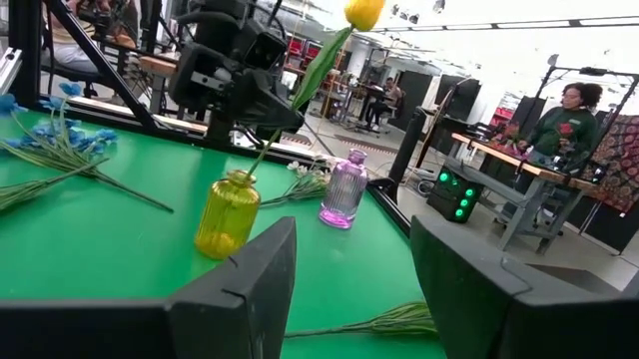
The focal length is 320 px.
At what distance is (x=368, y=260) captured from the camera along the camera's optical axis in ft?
1.55

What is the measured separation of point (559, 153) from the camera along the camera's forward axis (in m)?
3.13

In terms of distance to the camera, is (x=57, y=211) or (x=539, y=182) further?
(x=539, y=182)

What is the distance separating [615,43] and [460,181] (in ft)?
8.42

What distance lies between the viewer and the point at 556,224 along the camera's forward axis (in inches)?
130.66

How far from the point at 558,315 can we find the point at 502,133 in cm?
422.0

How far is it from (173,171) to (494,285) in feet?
1.89

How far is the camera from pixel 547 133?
10.472 ft

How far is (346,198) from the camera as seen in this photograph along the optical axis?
0.54 metres

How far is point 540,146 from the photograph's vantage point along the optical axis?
3.21m

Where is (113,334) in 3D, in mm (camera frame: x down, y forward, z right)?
(17, 35, -22)

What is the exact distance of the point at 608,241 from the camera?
3997 mm

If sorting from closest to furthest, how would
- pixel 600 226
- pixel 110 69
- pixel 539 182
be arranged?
pixel 110 69, pixel 539 182, pixel 600 226

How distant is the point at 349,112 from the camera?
5519 millimetres

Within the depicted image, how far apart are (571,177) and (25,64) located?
386.7 centimetres

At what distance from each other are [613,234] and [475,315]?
17.586 ft

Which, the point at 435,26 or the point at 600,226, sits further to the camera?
the point at 435,26

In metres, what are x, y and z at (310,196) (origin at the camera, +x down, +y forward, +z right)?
(0.035, 0.632, -0.017)

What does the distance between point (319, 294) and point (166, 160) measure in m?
0.40

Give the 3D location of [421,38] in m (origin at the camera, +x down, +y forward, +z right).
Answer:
(-2.366, 5.389, 1.734)

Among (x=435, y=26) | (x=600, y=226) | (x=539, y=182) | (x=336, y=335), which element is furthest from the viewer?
(x=435, y=26)

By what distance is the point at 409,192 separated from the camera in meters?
4.22

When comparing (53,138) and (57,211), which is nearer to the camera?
(57,211)
